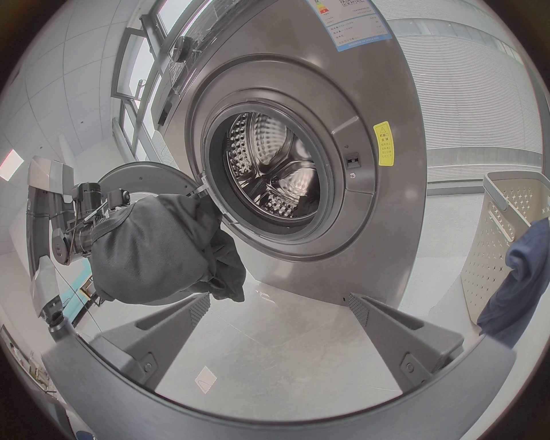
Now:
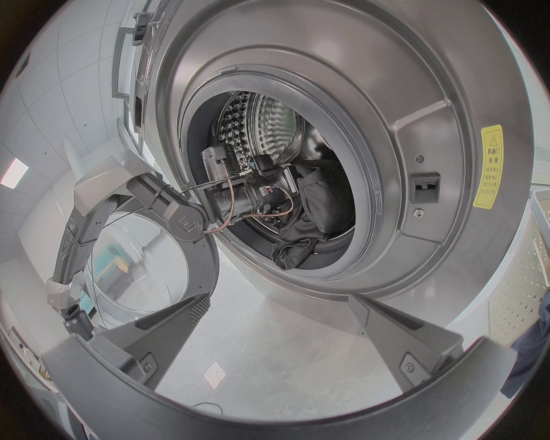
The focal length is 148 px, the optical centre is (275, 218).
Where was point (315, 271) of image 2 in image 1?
[299, 233]
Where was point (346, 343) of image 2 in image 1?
[332, 314]
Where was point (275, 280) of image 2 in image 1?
[267, 252]
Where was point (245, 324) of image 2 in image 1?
[240, 306]
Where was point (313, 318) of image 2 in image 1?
[301, 295]
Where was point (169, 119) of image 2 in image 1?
[193, 121]
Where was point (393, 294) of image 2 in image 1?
[355, 243]
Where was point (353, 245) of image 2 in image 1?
[321, 204]
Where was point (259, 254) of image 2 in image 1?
[255, 229]
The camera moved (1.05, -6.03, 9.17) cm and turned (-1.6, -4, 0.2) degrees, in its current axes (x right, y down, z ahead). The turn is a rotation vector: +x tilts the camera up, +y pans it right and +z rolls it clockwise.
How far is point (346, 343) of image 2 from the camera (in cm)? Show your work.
Match in image 1: (332, 314)
Lens distortion: too large to triangulate
Estimated depth ~ 33.0 cm
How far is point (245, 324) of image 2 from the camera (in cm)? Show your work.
Match in image 1: (240, 306)
Lens distortion: too large to triangulate
Estimated depth ~ 52.8 cm
